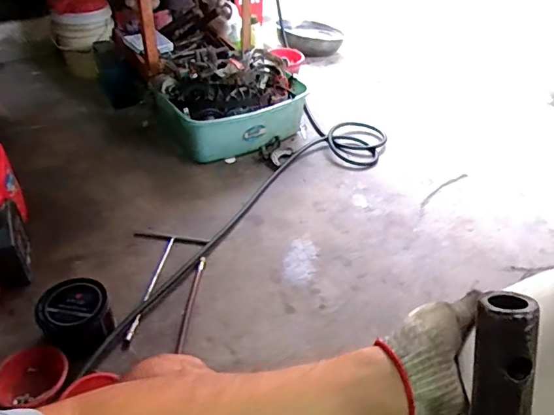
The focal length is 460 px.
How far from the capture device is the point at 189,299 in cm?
101.9

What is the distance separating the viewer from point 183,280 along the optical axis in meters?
1.059

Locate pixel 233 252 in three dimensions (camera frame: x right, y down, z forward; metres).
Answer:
(-0.107, 0.112, 1.146)

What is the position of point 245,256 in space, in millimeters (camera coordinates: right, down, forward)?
(-78, 121, 1138)

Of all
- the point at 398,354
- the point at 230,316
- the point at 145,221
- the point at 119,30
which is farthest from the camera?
the point at 119,30

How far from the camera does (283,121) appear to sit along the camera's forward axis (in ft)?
4.908

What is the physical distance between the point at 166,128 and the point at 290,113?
394 millimetres

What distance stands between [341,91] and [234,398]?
5.671ft

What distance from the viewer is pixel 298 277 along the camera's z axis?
3.594ft

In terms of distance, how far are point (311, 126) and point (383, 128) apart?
27.2 centimetres

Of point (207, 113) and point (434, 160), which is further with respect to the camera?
point (434, 160)

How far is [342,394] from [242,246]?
844mm

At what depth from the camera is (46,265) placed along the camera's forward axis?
107.8 centimetres

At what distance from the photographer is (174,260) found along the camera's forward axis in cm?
110.8

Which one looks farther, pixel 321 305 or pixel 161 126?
pixel 161 126

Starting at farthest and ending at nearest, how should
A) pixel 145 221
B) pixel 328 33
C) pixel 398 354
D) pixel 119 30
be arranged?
pixel 328 33 > pixel 119 30 > pixel 145 221 > pixel 398 354

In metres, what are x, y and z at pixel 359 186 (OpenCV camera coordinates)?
(0.249, -0.062, 1.402)

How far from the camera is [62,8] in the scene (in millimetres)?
1634

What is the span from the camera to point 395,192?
139.3 cm

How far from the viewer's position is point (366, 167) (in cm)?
148.2

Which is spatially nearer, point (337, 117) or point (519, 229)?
point (519, 229)

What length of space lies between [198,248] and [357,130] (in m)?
0.744

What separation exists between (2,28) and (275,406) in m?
2.051
